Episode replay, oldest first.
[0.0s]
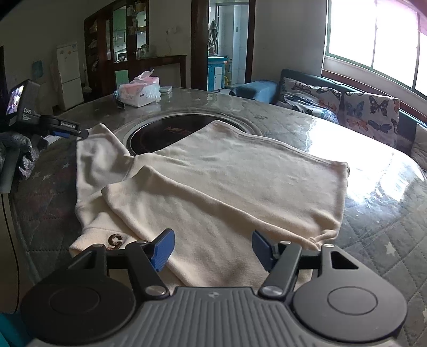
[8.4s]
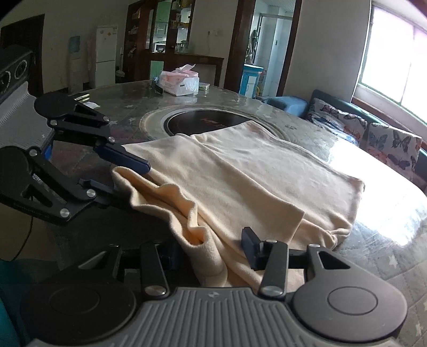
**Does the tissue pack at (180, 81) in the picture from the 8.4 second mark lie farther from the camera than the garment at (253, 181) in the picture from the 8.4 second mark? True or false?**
true

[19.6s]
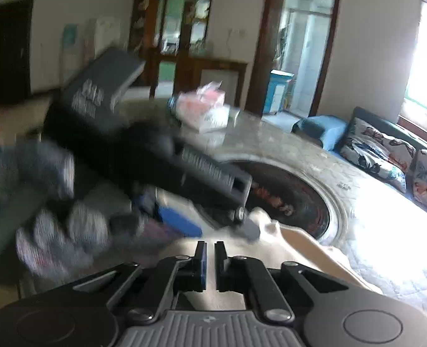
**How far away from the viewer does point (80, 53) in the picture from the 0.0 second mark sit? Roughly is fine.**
about 2.94 m

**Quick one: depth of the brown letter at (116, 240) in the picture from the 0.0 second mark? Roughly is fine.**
about 0.16 m

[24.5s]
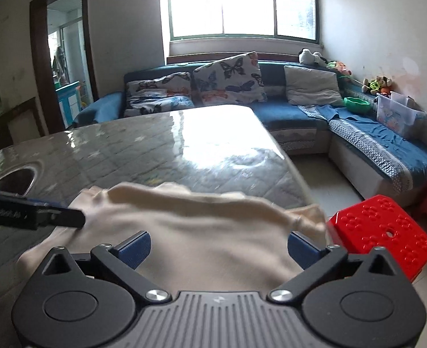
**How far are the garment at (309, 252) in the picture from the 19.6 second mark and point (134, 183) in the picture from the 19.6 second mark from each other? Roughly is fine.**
about 0.20 m

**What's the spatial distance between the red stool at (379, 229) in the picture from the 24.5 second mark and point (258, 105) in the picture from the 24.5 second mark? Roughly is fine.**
about 1.47 m

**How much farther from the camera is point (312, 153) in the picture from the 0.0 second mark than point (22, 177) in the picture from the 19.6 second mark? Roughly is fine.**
0.23 m

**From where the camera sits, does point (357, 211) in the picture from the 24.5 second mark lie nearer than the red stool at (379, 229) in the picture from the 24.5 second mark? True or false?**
false

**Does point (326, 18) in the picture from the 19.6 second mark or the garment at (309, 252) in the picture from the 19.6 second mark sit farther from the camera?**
point (326, 18) in the picture from the 19.6 second mark

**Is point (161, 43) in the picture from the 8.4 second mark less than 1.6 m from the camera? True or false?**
false

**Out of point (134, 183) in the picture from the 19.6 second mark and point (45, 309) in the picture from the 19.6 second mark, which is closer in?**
point (45, 309) in the picture from the 19.6 second mark

